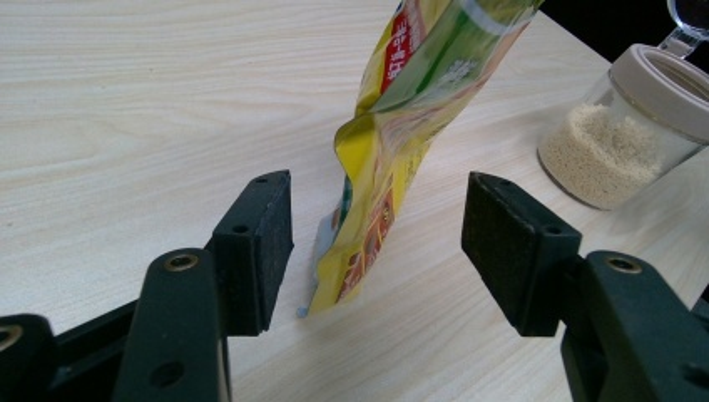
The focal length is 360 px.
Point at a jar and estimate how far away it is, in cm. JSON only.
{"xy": [634, 129], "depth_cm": 23.3}
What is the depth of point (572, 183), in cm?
27.0
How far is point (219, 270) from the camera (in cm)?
7.6
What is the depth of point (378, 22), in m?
0.360
